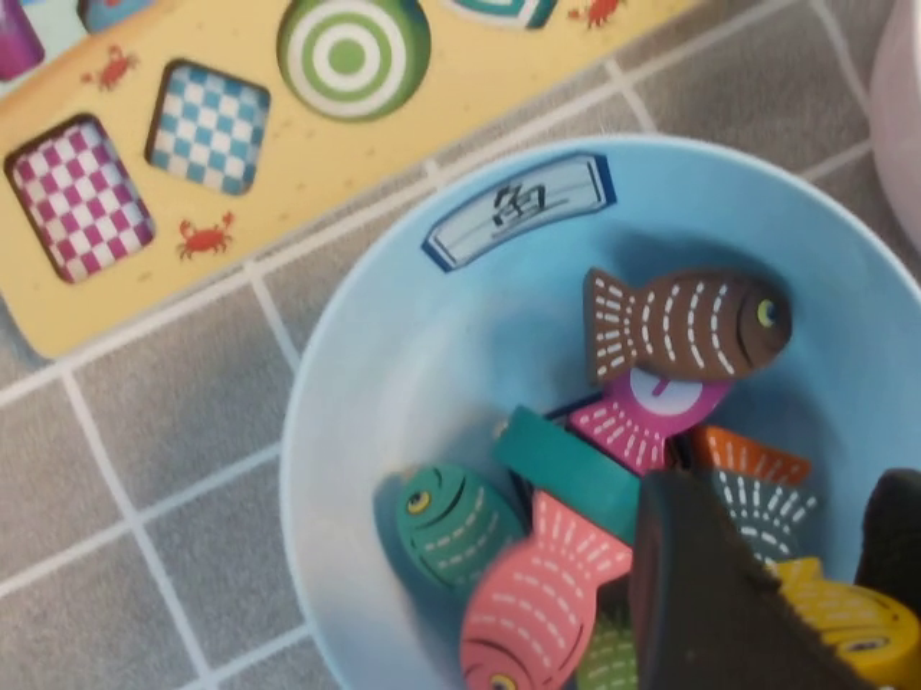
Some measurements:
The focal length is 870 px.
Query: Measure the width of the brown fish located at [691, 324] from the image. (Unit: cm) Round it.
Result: 2 cm
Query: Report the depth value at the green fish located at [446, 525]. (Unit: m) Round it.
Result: 0.18 m
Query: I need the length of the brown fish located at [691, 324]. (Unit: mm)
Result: 40 mm
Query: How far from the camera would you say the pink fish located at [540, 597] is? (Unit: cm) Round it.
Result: 17 cm
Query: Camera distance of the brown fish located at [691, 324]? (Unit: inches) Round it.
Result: 7 in
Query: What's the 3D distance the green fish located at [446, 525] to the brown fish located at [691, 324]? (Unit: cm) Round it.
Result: 6 cm
